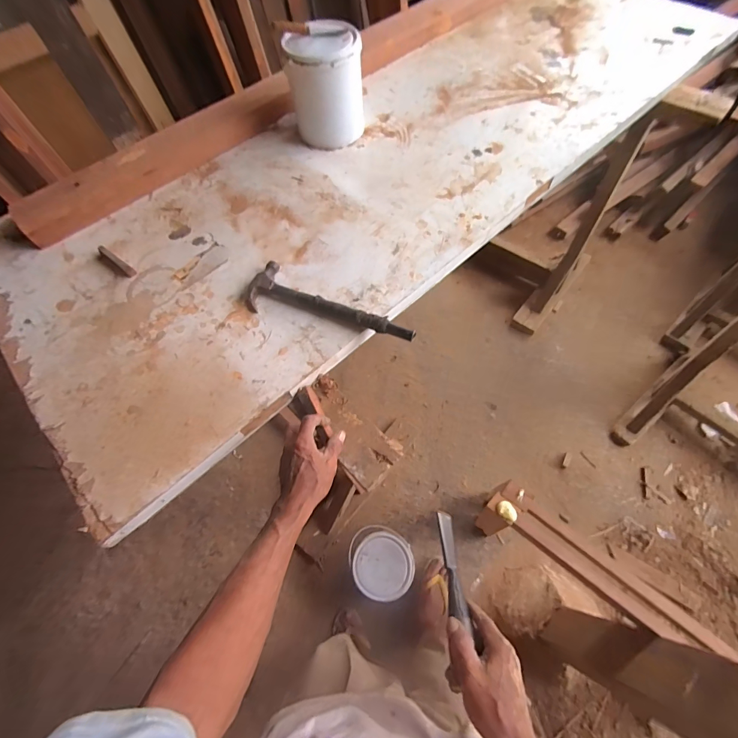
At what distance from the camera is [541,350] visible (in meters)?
1.597

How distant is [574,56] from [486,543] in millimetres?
1531

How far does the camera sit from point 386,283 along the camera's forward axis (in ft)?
2.353

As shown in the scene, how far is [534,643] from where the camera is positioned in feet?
3.351

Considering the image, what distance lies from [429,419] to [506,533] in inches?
19.16

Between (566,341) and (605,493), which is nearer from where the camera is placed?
(605,493)

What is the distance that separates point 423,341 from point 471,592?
3.208ft

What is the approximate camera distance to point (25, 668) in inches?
46.77

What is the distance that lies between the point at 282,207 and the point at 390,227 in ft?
0.853

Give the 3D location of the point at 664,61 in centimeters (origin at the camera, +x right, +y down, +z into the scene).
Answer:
(83.5, -86.9, 103.8)

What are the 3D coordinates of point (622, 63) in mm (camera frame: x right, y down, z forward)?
(720, -868, 1043)

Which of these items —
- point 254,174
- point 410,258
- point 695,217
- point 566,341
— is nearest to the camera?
point 410,258

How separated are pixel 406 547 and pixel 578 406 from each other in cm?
90.1

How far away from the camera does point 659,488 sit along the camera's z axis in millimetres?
1304

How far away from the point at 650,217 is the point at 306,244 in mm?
1950

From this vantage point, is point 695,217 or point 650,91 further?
point 695,217

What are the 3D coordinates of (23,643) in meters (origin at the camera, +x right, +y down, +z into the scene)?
(-1.150, 0.911, 1.218)

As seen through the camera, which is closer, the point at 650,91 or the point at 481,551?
the point at 650,91

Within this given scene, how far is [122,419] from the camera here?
0.614 m

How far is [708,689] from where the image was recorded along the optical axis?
0.533 metres

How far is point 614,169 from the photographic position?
1.245 meters

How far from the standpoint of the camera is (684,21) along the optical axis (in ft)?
3.724

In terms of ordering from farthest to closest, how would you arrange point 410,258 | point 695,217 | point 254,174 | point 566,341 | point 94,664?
point 695,217, point 566,341, point 94,664, point 254,174, point 410,258
